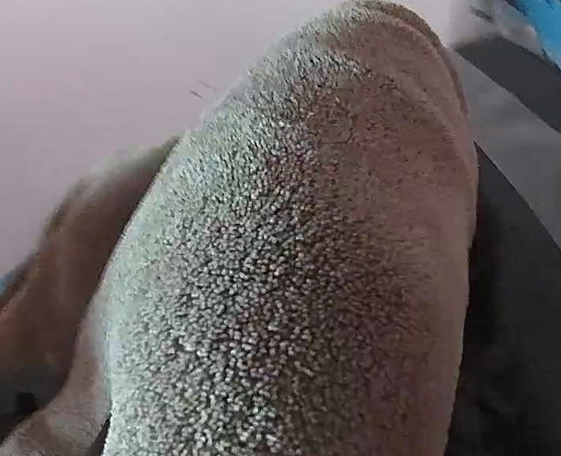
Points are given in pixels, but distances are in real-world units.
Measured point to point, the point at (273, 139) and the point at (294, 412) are 0.057 metres apart.
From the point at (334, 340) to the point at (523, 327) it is 0.131 metres.
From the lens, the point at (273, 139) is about 0.103 metres away.
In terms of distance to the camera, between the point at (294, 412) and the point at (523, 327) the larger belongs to the point at (523, 327).
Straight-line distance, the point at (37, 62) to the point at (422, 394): 1.702 metres.
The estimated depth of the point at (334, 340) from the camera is 0.079 metres.
